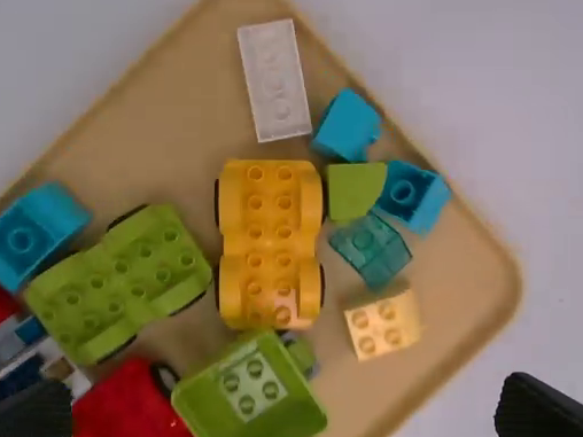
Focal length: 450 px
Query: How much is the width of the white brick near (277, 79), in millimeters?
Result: around 33 millimeters
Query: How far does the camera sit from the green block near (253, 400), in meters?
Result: around 0.26 meters
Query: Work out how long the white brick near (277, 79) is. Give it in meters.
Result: around 0.07 meters
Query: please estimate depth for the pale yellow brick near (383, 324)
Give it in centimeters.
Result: around 27 centimeters
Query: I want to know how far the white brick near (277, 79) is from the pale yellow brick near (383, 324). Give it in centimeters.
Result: around 16 centimeters
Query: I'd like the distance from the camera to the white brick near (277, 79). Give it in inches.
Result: around 10 inches
